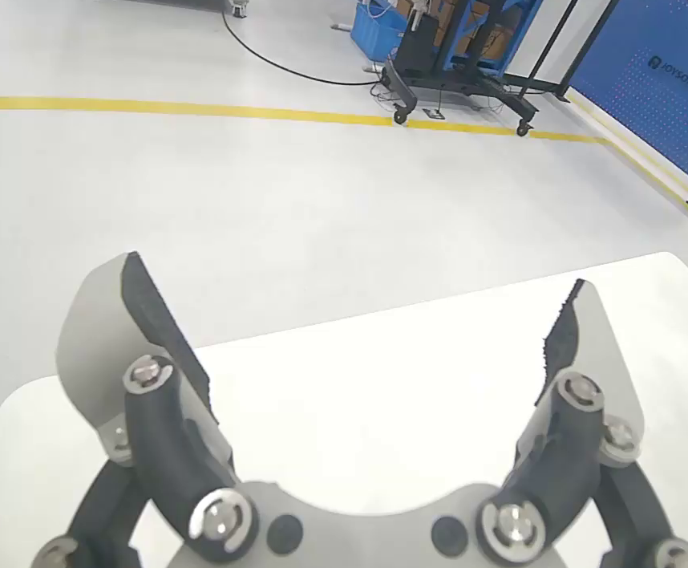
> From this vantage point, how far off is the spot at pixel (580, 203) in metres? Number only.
2.02
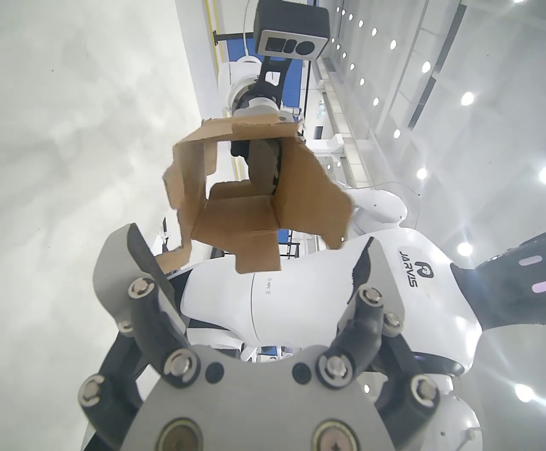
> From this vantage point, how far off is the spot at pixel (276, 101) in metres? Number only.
0.27
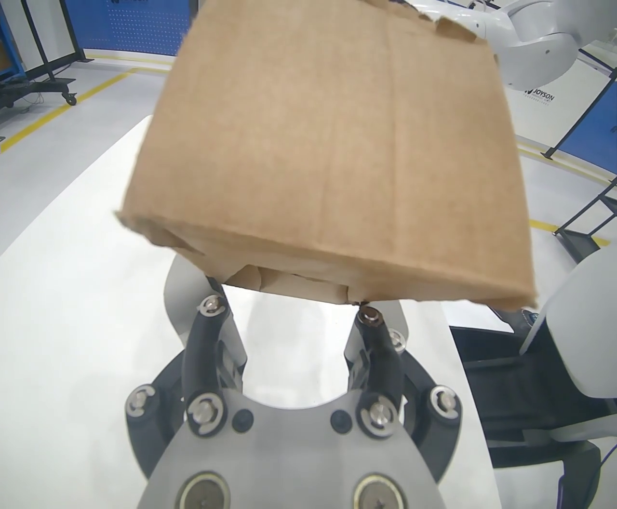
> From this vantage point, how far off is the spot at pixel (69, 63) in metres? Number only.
2.21
